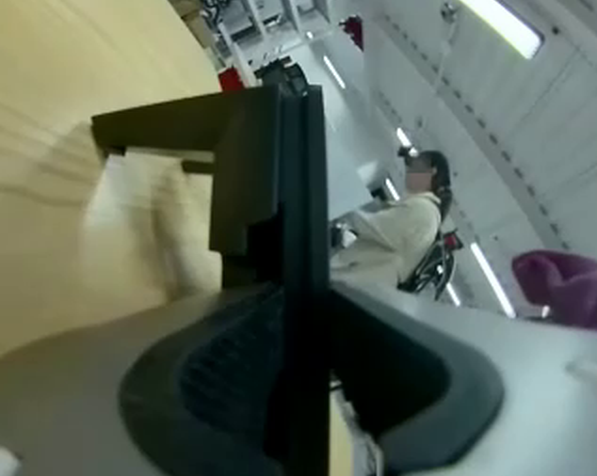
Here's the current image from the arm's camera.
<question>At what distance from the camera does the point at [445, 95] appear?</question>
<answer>Approximately 116.2 in.</answer>
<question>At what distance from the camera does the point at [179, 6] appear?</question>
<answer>Approximately 73.5 in.</answer>
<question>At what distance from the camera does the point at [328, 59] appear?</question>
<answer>Approximately 168.1 in.</answer>
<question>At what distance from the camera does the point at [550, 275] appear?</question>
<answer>Approximately 7.2 in.</answer>
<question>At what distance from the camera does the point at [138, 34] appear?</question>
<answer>Approximately 7.4 in.</answer>
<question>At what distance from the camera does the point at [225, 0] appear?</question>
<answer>Approximately 81.6 in.</answer>
